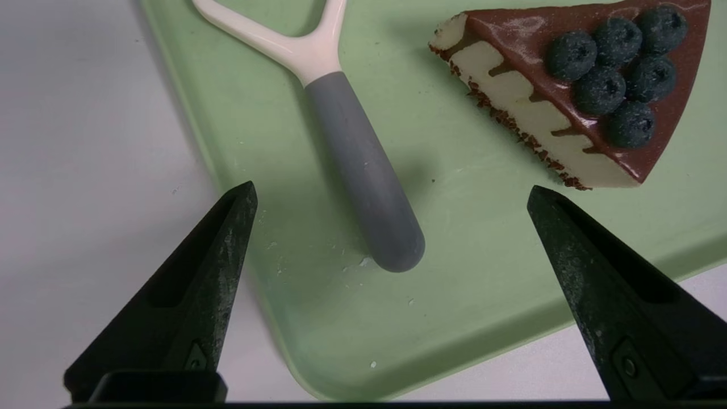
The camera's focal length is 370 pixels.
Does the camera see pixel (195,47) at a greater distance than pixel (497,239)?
No

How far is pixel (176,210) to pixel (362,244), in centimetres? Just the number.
8.2

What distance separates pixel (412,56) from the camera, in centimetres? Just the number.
16.0

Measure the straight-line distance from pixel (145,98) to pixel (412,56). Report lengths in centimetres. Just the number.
11.3

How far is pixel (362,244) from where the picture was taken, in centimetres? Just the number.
16.8

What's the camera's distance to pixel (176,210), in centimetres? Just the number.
15.6

